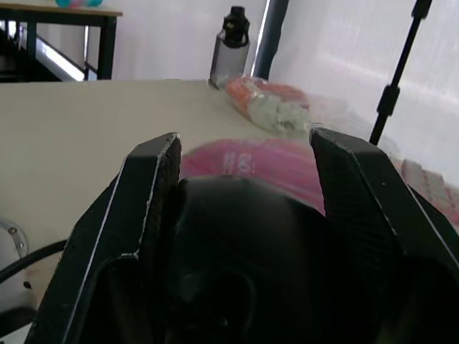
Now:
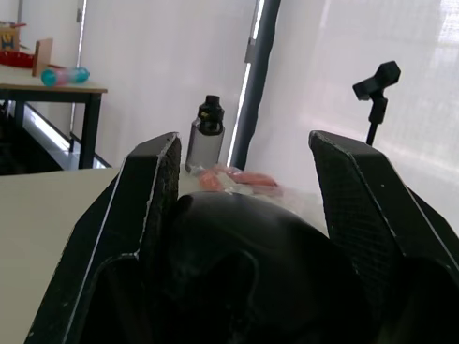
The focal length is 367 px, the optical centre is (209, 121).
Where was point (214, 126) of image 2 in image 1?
[240, 37]
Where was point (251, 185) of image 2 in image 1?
[279, 94]
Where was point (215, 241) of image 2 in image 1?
on the gripper
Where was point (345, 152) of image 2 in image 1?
on the gripper
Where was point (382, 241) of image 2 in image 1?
on the gripper
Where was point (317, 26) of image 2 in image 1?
out of view
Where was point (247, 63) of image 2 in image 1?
out of view
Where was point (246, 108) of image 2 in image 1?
[270, 24]
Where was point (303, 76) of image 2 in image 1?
out of view
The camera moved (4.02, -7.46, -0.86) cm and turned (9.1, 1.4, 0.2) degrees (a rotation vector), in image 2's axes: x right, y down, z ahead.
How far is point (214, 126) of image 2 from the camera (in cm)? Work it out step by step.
Match in image 1: (240, 37)
Lens distortion: small
With the camera's turn undone = (240, 37) rotated by (-9.1, -1.4, -0.2) degrees = (230, 97)
Parallax in y = 97 - 126 = -29 px
Pixels from centre = 97 - 121 = -24 px
Depth = (focal length * move down - pixels from centre * move ahead) / parallax = (367 * (-7.46) - (-24) * (-0.86)) / (-29) = (-2737.82 - 20.64) / (-29) = -2758.46 / (-29) = 95.1 cm
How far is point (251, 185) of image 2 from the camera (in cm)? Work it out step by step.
Match in image 1: (279, 94)
Lens distortion: small
With the camera's turn undone = (279, 94) rotated by (-9.1, -1.4, -0.2) degrees = (270, 152)
Parallax in y = 152 - 185 = -33 px
Pixels from centre = 152 - 121 = 31 px
Depth = (focal length * move down - pixels from centre * move ahead) / parallax = (367 * (-7.46) - 31 * (-0.86)) / (-33) = (-2737.82 - (-26.66)) / (-33) = -2711.16 / (-33) = 82.2 cm
